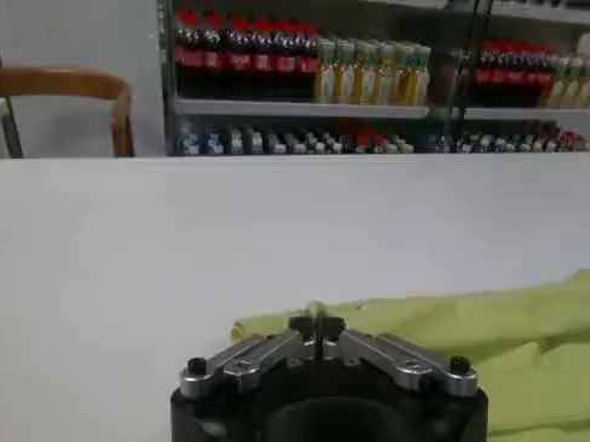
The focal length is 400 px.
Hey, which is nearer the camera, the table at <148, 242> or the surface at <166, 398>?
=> surface at <166, 398>
